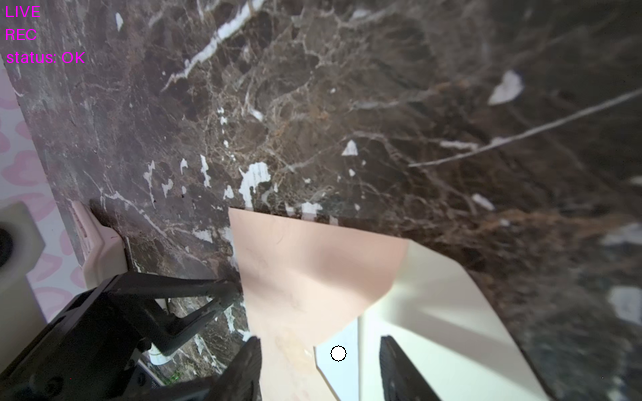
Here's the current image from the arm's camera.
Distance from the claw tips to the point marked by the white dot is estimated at 4.8cm.
